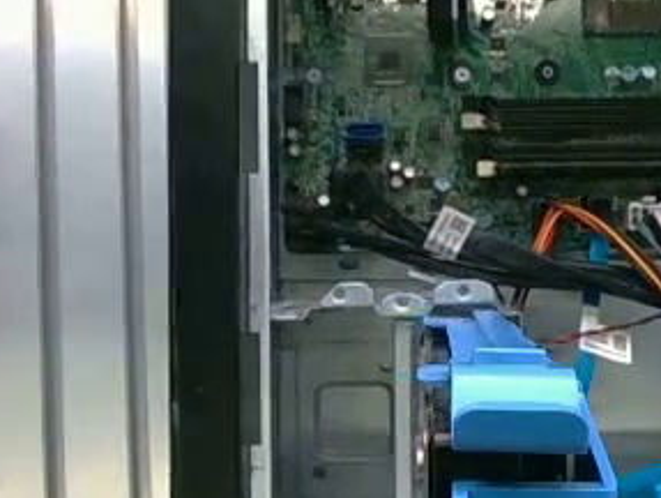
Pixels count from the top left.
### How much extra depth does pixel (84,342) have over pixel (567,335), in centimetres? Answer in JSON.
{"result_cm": 9.5}

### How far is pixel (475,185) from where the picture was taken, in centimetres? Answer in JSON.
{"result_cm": 40.3}

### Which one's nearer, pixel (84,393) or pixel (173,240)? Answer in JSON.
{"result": "pixel (173,240)"}

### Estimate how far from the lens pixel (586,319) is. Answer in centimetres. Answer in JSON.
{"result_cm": 35.3}

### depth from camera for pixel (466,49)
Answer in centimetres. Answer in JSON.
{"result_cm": 40.6}

